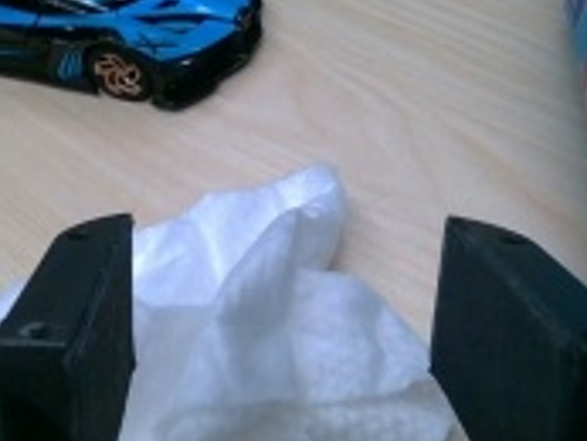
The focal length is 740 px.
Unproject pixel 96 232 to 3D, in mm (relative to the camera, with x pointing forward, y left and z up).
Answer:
(93, 25, -2)

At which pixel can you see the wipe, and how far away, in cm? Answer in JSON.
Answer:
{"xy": [242, 269], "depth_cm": 16.2}

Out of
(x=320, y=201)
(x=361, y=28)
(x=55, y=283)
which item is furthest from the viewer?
(x=361, y=28)

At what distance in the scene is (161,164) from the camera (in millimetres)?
217

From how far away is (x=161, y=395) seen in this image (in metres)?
0.15

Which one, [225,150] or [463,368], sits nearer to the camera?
[463,368]

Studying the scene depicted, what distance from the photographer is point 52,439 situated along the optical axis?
6.9 centimetres

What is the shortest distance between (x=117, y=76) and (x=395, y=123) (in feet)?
0.29

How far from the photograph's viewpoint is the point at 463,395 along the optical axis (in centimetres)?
9.5

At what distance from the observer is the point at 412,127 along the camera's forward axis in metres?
0.22

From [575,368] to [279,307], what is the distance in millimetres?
99

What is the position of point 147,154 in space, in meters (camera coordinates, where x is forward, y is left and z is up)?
(0.220, 0.044, 0.020)

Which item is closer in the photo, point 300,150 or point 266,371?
point 266,371

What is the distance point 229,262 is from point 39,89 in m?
0.11

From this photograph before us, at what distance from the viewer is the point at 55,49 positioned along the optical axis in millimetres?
228

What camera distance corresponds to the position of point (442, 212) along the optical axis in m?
0.20

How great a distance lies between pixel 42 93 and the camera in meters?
0.24

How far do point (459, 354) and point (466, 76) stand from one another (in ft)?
0.50
